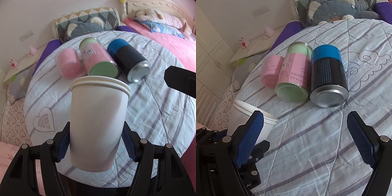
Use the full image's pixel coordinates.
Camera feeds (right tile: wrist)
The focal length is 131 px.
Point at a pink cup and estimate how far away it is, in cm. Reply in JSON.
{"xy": [270, 71], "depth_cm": 30.1}
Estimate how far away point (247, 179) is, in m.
0.096
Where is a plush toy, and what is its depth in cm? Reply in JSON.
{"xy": [336, 6], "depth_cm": 78.5}
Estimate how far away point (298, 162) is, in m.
0.180
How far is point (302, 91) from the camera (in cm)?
24.4
